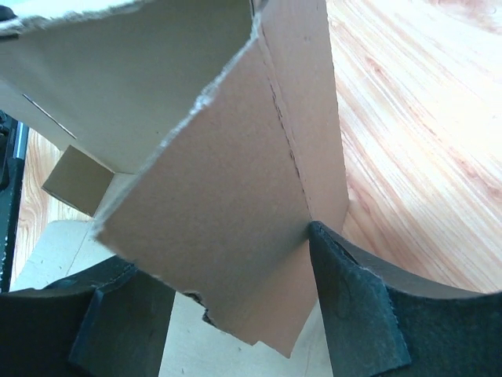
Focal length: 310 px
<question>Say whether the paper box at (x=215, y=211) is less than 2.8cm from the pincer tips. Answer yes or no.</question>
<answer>No.</answer>
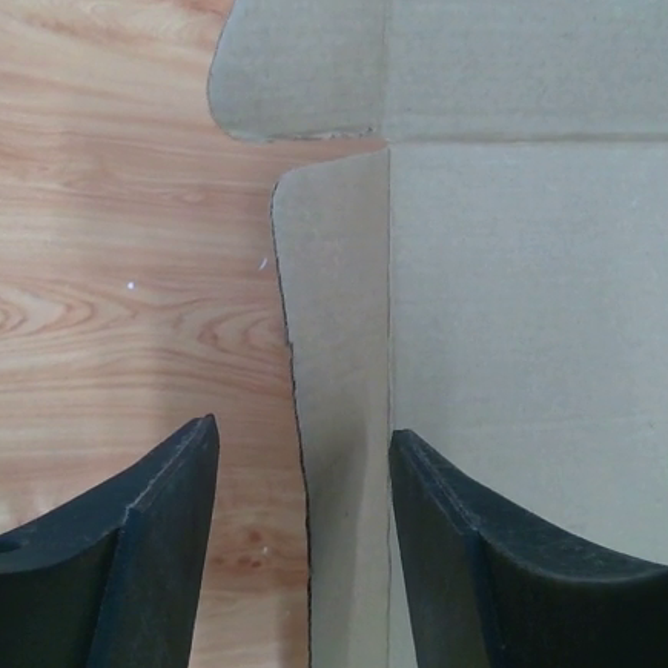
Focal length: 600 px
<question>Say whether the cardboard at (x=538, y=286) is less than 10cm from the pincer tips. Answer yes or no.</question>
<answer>Yes.</answer>
